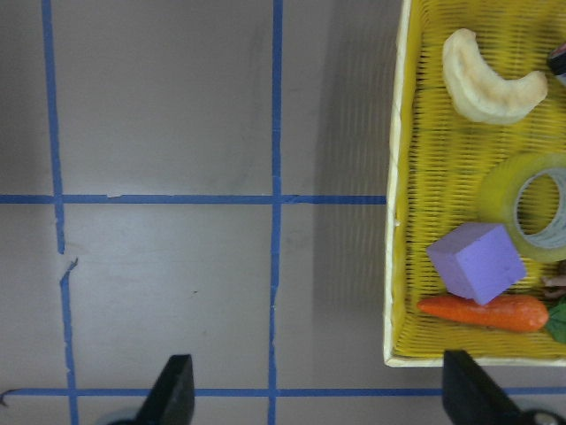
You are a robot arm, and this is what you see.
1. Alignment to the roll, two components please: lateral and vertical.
About 0.207 metres to the right and 0.055 metres up.
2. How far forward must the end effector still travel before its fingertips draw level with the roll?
About 0.267 metres.
